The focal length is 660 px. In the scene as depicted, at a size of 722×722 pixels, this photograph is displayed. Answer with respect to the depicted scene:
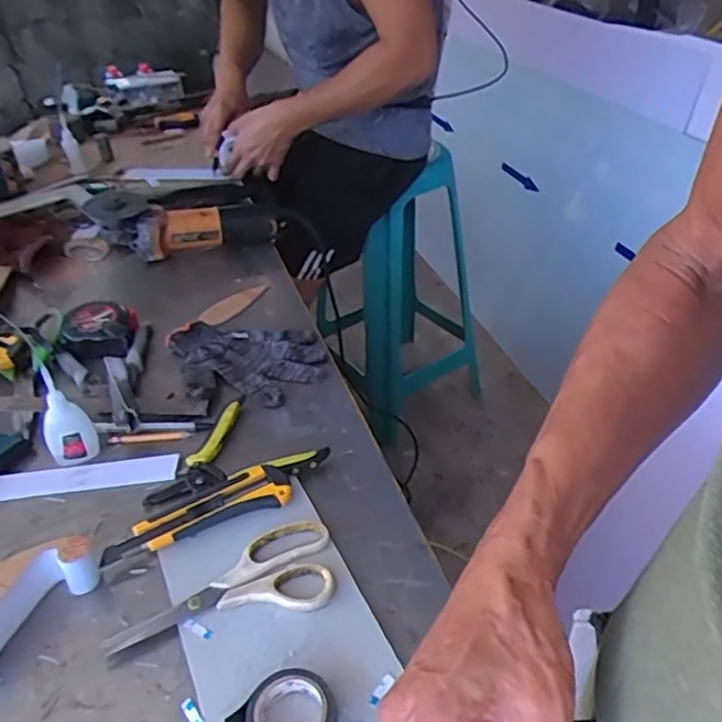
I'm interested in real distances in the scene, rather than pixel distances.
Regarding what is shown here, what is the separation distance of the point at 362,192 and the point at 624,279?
3.189 ft

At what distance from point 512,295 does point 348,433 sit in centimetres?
139.3

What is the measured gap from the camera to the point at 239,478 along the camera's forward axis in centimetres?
60.1

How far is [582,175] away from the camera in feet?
6.391

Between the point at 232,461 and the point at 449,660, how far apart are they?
407 millimetres

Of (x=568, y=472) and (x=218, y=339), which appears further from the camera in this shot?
(x=218, y=339)

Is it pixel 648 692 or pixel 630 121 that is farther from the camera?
pixel 630 121

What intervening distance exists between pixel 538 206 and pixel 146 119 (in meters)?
1.111

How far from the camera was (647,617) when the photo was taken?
27.6 centimetres

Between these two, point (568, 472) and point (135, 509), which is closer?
point (568, 472)

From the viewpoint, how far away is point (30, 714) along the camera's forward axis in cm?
46.5

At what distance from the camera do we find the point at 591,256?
202.8 cm

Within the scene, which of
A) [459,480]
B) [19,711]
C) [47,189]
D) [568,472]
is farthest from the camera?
[459,480]

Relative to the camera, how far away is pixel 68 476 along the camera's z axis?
64.1 centimetres

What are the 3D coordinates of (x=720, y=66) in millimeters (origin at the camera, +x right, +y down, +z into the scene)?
(722, -592, 1329)

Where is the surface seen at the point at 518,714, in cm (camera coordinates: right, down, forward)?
(6.2, 13.8, 25.9)

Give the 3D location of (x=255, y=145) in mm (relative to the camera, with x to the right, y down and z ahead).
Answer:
(-181, -371, 1140)

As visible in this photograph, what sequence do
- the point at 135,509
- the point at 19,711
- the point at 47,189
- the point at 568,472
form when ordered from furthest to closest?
the point at 47,189 > the point at 135,509 > the point at 19,711 > the point at 568,472

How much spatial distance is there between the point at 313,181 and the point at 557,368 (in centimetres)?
117.7

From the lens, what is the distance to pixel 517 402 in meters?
1.943

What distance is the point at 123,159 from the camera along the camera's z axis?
1256 mm

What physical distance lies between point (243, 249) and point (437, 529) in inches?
32.45

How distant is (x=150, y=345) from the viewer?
0.814 meters
